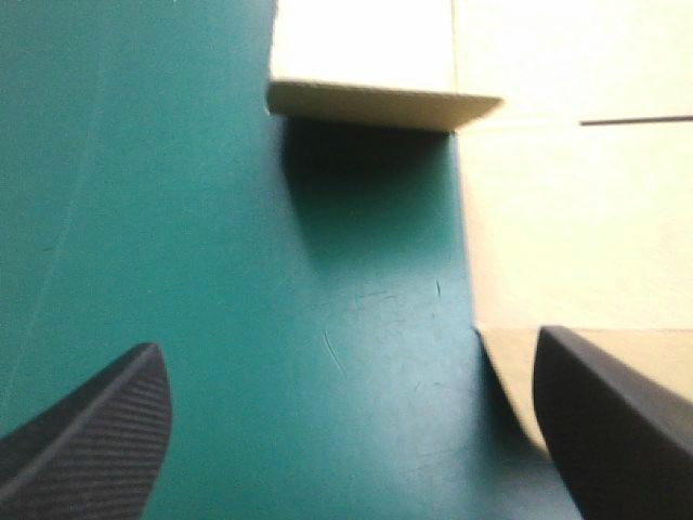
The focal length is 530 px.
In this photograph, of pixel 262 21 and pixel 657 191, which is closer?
pixel 657 191

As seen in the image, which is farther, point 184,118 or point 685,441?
point 184,118

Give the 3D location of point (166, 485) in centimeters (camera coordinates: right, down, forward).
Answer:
(-6.9, 9.9, 21.2)

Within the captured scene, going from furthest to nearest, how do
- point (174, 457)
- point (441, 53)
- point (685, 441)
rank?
point (441, 53), point (174, 457), point (685, 441)

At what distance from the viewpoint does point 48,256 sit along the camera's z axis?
0.266 m

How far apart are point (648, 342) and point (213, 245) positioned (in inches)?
7.63

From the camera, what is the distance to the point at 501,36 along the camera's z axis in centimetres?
30.2

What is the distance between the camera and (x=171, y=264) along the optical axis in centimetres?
25.7

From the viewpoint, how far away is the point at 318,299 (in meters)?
0.242

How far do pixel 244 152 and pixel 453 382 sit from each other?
0.513 feet

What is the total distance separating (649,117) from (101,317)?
28.1 cm

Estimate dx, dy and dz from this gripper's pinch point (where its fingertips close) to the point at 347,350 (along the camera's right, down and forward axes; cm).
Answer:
(0.0, 1.9, 11.0)

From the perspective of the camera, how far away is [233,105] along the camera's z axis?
29.9cm

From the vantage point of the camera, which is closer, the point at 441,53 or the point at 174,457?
the point at 174,457

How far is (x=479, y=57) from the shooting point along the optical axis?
0.297 meters

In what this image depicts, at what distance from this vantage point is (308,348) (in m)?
0.232

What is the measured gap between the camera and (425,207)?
258mm

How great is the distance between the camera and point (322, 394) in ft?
0.729

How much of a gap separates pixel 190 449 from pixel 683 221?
0.234m

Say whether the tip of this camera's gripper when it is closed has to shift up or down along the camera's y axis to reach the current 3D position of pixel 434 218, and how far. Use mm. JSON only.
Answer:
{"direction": "up", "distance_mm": 39}

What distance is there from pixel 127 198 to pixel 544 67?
230mm

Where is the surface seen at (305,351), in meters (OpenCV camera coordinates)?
(-0.016, 0.051, 0.231)

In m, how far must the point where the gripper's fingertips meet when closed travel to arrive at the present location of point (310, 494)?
0.110

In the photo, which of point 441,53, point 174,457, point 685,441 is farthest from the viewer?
point 441,53

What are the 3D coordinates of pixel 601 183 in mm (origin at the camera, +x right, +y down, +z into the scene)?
(122, -24, 254)

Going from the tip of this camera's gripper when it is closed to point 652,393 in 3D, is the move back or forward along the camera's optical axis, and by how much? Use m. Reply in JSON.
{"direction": "back", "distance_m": 0.034}

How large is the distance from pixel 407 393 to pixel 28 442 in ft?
0.527
